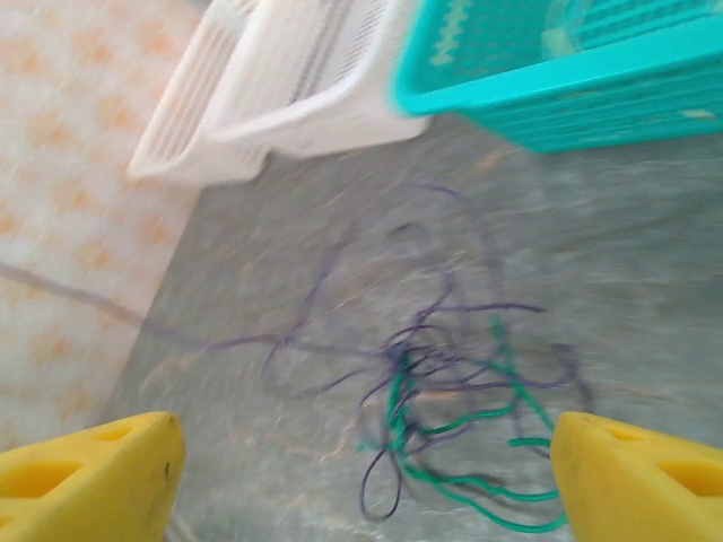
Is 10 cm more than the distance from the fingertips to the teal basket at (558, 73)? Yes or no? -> no
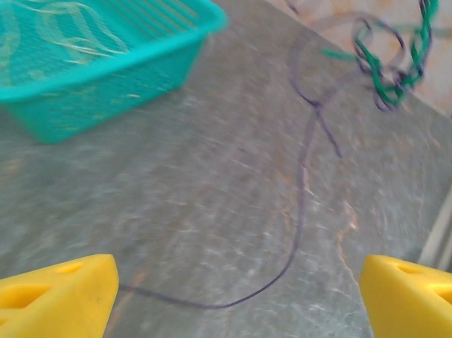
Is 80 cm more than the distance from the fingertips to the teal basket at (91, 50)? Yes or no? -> yes
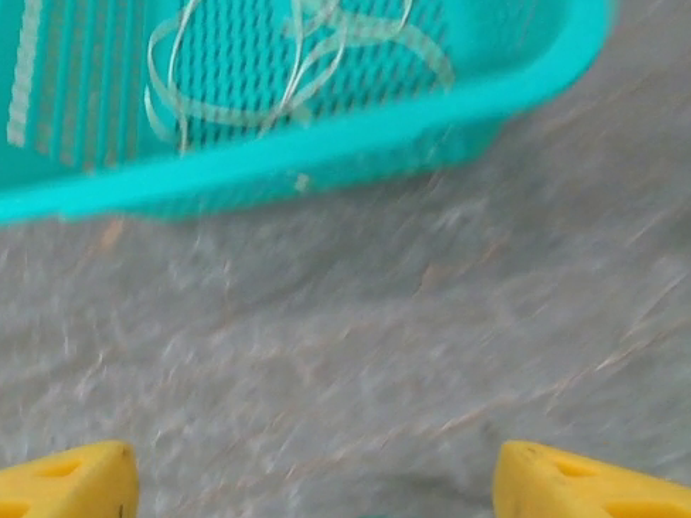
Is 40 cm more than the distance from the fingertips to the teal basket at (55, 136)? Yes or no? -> yes
